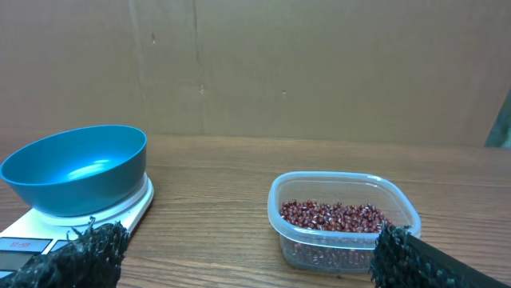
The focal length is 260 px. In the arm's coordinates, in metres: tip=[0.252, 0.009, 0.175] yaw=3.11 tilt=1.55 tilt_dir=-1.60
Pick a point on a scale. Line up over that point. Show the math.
Scale: pixel (34, 237)
Spot straight below the gripper: below the image
Error right in the image ≈ -0.266 m
Error up in the image ≈ 0.158 m
Image right, in the arm's axes = (cos(yaw), sin(yaw)) = (cos(3.11), sin(3.11)) = (-1.000, 0.032)
Image up, in the arm's axes = (-sin(yaw), cos(yaw)) = (-0.032, -1.000)
Move = error right × image right + error up × image up = -0.266 × (-1.000, 0.032) + 0.158 × (-0.032, -1.000) = (0.261, -0.167) m
New position = tip + move = (0.252, 0.009) + (0.261, -0.167) = (0.513, -0.158) m
Length of the move = √(0.261² + (-0.167)²) = 0.310 m
Lined up before moving (within 0.02 m)? 0.310 ≥ 0.02, so no
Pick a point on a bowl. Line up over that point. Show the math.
Bowl: pixel (72, 156)
Spot straight below the gripper: below the image
Error right in the image ≈ -0.285 m
Error up in the image ≈ 0.278 m
Image right, in the arm's axes = (cos(yaw), sin(yaw)) = (cos(3.11), sin(3.11)) = (-1.000, 0.032)
Image up, in the arm's axes = (-sin(yaw), cos(yaw)) = (-0.032, -1.000)
Move = error right × image right + error up × image up = -0.285 × (-1.000, 0.032) + 0.278 × (-0.032, -1.000) = (0.276, -0.287) m
New position = tip + move = (0.252, 0.009) + (0.276, -0.287) = (0.528, -0.278) m
Length of the move = √(0.276² + (-0.287)²) = 0.398 m
Lined up before moving (within 0.02 m)? 0.398 ≥ 0.02, so no
